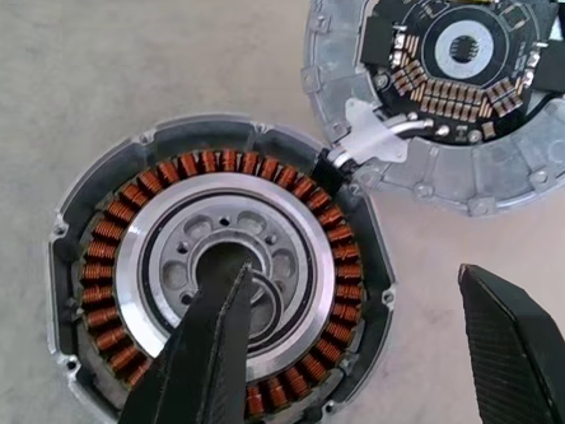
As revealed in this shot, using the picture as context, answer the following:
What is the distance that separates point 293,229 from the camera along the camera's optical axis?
0.144 meters

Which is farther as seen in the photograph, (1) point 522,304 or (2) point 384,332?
(2) point 384,332

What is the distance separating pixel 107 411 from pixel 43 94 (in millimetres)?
112

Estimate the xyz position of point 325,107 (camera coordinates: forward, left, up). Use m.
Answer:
(0.152, -0.013, 0.032)

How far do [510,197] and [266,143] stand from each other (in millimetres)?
73

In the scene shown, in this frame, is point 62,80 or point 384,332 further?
point 62,80

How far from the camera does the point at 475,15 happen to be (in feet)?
0.452

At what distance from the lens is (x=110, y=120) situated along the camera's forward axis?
0.176m

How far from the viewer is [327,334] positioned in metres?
0.139

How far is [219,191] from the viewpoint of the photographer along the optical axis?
146mm

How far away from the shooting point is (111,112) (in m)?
0.178

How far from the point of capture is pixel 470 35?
13.9cm

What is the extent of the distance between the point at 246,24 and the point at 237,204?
100mm

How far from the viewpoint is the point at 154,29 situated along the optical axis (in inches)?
7.77

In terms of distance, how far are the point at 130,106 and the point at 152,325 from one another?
87 millimetres

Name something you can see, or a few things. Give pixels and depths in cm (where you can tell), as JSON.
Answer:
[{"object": "white lead", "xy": [412, 126], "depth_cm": 14.4}, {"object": "small metal ring", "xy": [266, 289]}]

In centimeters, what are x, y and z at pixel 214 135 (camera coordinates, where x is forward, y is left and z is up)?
(15.5, 2.1, 2.4)
